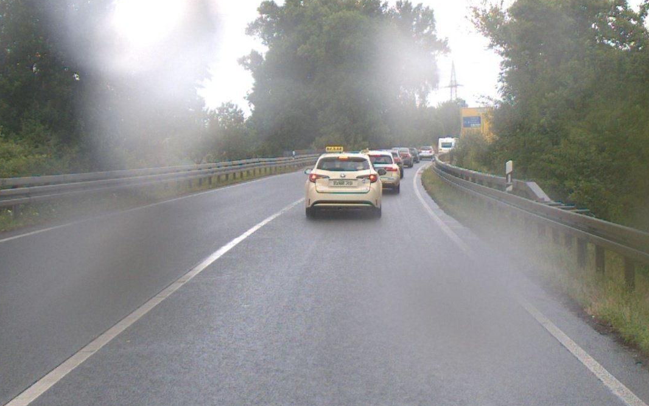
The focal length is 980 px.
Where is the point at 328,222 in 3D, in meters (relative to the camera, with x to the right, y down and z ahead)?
(0.09, 0.39, 20.94)

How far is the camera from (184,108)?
1690 inches

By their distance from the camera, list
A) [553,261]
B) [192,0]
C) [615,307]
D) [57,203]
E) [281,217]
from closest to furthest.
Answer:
[615,307] < [553,261] < [281,217] < [57,203] < [192,0]

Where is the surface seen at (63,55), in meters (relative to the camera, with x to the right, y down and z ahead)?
(-8.20, -4.43, 31.22)

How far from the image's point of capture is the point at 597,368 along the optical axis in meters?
7.02

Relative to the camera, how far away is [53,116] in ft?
104

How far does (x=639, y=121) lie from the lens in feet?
60.5

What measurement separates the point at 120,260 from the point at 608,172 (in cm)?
903

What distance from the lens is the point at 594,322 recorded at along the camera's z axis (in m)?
8.85

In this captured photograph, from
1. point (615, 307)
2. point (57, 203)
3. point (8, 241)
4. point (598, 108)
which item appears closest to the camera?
point (615, 307)

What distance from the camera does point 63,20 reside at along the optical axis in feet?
102

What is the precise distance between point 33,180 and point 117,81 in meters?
13.3

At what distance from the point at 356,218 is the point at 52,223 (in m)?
6.46

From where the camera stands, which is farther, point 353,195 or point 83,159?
point 83,159

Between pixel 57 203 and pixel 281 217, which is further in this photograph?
pixel 57 203

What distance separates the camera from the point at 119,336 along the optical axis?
27.3ft

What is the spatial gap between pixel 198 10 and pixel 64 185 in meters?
20.6

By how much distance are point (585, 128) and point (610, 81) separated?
1.85 metres

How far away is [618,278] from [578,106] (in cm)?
1159

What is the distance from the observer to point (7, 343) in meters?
8.00

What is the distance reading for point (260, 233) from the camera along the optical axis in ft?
60.3

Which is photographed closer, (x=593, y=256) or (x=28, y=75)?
(x=593, y=256)

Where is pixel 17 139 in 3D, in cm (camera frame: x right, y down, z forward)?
(-944, -187, 3071)
